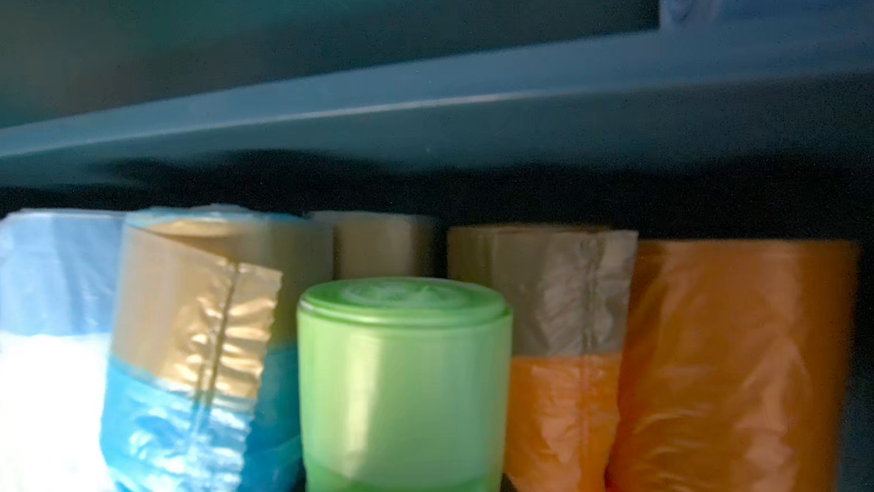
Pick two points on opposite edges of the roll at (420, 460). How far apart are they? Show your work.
True size: about 4.0 cm
Endpoints: (304, 460), (502, 460)
Size in the image = 502 - 304 = 198 px
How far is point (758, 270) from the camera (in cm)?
7.9
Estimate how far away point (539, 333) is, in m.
0.090
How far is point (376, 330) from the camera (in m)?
0.066
